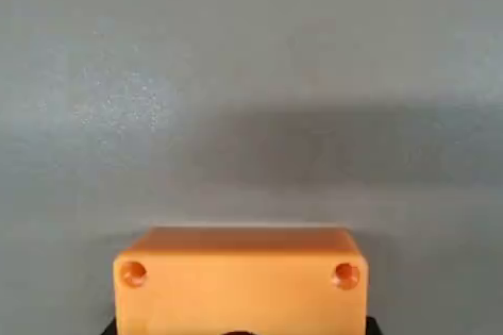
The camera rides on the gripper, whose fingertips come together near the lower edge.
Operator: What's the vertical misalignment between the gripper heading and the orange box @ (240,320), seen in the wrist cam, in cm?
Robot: Looks like 1.7 cm up.
